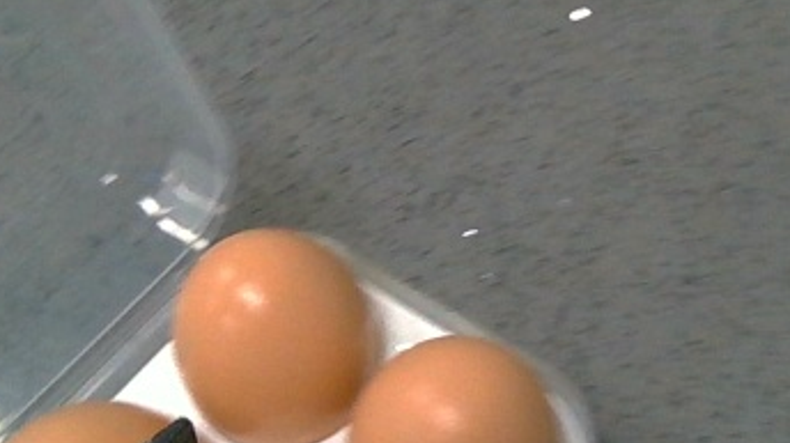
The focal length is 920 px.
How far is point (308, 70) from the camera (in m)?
0.301
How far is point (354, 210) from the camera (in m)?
0.262
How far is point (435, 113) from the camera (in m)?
0.283
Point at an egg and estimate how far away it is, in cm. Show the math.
Location: (269, 333)
Edges: (225, 240), (323, 437)
Size in pixels = sqrt((323 - 225)**2 + (437 - 240)**2) = 220 px
Actual size ~ 4.4 cm
Depth = focal length * actual size / size in pixels = 920 * 4.4 / 220 = 18.4 cm
